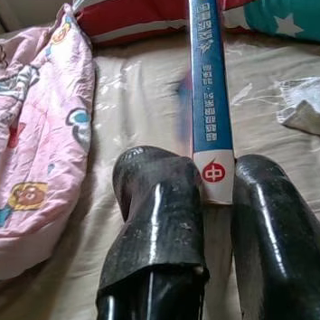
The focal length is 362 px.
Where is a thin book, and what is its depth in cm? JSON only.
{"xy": [207, 77], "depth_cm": 10.8}
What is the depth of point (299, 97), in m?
0.66
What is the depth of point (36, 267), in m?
0.49
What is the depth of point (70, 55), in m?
0.90
